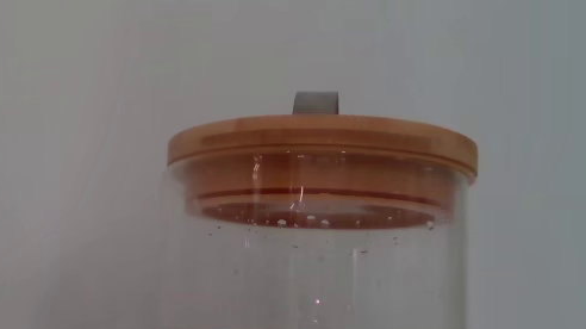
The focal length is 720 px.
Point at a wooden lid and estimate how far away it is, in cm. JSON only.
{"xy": [374, 136], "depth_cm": 28.7}
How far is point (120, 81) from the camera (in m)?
0.448
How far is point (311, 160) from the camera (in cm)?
29.0
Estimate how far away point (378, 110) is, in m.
0.476
